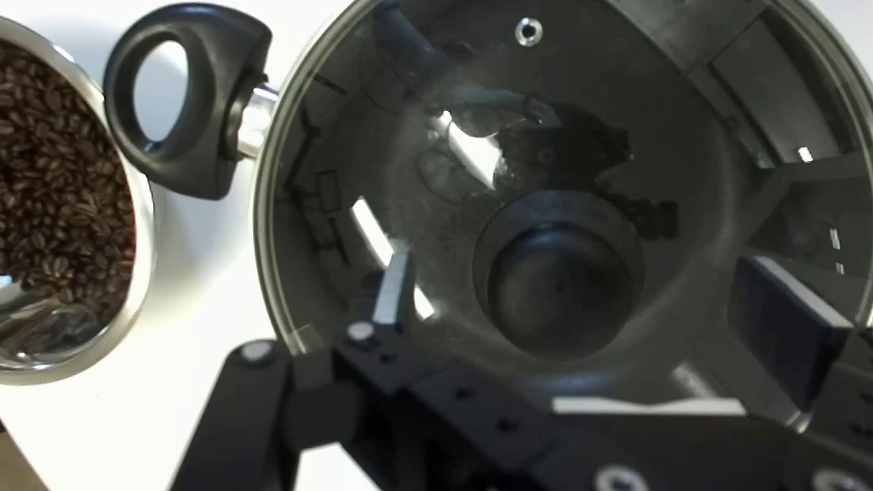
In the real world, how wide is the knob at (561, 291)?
Around 55mm.
